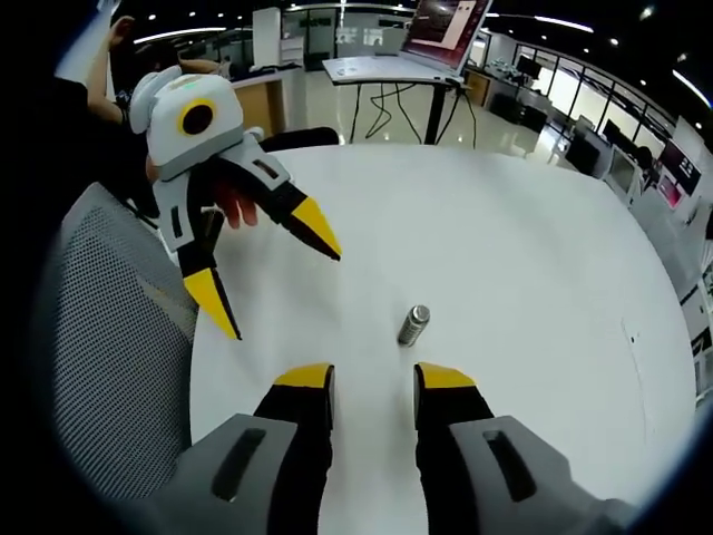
Operator: is point [352, 354] closer than 15 centimetres to the camera
Answer yes or no.
Robot: No
Operator: is point [486, 171] closer than 24 centimetres to the camera
Answer yes or no.
Robot: No
Operator: is point [263, 95] closer than 68 centimetres to the camera
Answer yes or no.
Robot: No
Operator: is point [241, 203] closer than 47 centimetres to the camera
Answer yes or no.
Robot: Yes
Operator: is point [393, 122] closer than 100 centimetres to the camera
Answer yes or no.
Robot: No
Operator: is point [440, 351] closer than 40 centimetres to the camera
Answer yes or no.
Robot: Yes
